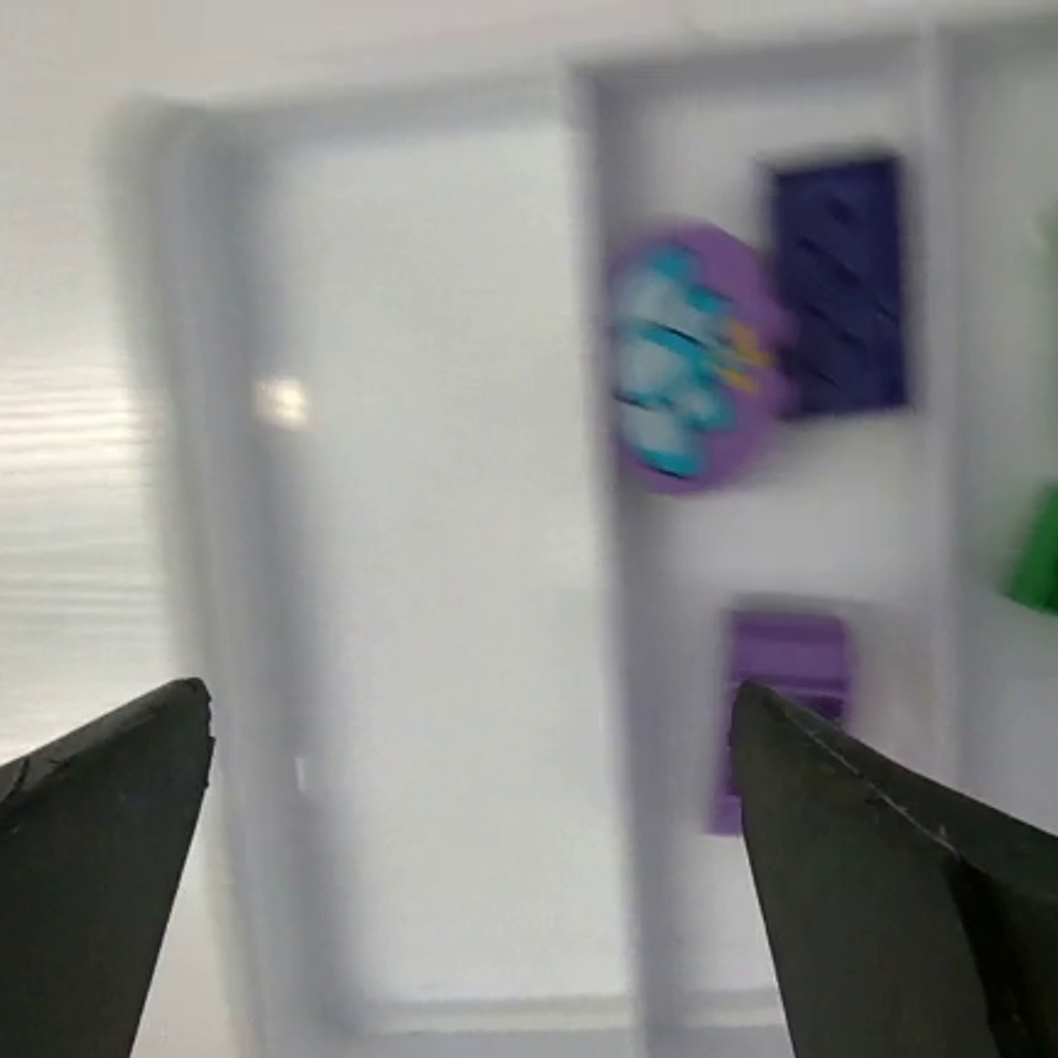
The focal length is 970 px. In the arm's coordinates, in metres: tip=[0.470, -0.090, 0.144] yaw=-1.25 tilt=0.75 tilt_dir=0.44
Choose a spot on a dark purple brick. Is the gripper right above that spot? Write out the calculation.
Dark purple brick: pixel (845, 283)
Going straight down, the gripper lands at: (533, 593)
Gap right in the picture ≈ 0.078 m
Gap up in the picture ≈ 0.080 m
Picture right, in the arm's axes = (cos(yaw), sin(yaw)) = (cos(-1.25), sin(-1.25)) = (0.315, -0.949)
Picture up, in the arm's axes = (-sin(yaw), cos(yaw)) = (0.949, 0.315)
Move = gap right × picture right + gap up × picture up = 0.078 × (0.315, -0.949) + 0.080 × (0.949, 0.315) = (0.100, -0.049) m
Target = tip + move = (0.470, -0.090) + (0.100, -0.049) = (0.570, -0.139) m
Length of the move = √(0.100² + (-0.049)²) = 0.111 m
Lined up (within 0.02 m)? 0.111 ≥ 0.02, so no
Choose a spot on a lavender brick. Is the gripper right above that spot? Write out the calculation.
Lavender brick: pixel (791, 651)
Going straight down, the gripper lands at: (533, 593)
Gap right in the picture ≈ 0.068 m
Gap up in the picture ≈ -0.011 m
Picture right, in the arm's axes = (cos(yaw), sin(yaw)) = (cos(-1.25), sin(-1.25)) = (0.315, -0.949)
Picture up, in the arm's axes = (-sin(yaw), cos(yaw)) = (0.949, 0.315)
Move = gap right × picture right + gap up × picture up = 0.068 × (0.315, -0.949) + (-0.011) × (0.949, 0.315) = (0.011, -0.068) m
Target = tip + move = (0.470, -0.090) + (0.011, -0.068) = (0.481, -0.158) m
Length of the move = √(0.011² + (-0.068)²) = 0.069 m
Lined up (within 0.02 m)? 0.069 ≥ 0.02, so no
